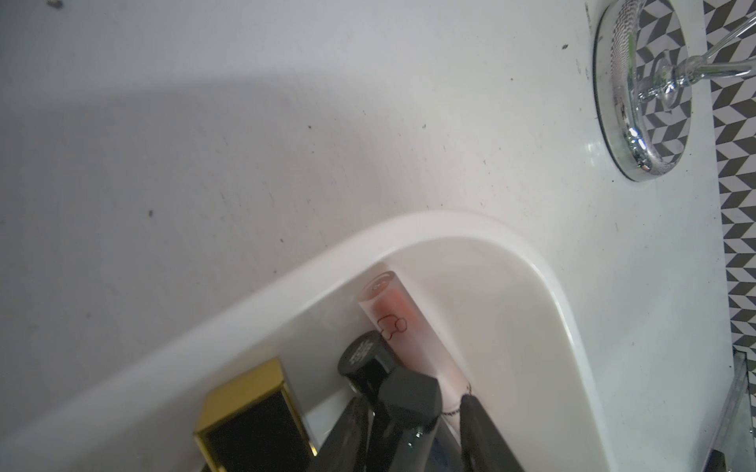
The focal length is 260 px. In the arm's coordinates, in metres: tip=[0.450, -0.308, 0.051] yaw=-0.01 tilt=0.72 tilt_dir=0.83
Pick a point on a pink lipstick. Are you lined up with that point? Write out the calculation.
Pink lipstick: pixel (393, 323)
Going straight down, the gripper lands at: (402, 403)
Gap right in the picture ≈ 0.000 m
Gap up in the picture ≈ 0.026 m
Picture right, in the arm's axes = (cos(yaw), sin(yaw)) = (cos(-0.01), sin(-0.01)) = (1.000, -0.010)
Picture up, in the arm's axes = (-sin(yaw), cos(yaw)) = (0.010, 1.000)
Move = gap right × picture right + gap up × picture up = 0.000 × (1.000, -0.010) + 0.026 × (0.010, 1.000) = (0.000, 0.026) m
Target = tip + move = (0.450, -0.308) + (0.000, 0.026) = (0.450, -0.282) m
Length of the move = √(0.000² + 0.026²) = 0.026 m
Lined up (within 0.02 m)? 0.026 ≥ 0.02, so no
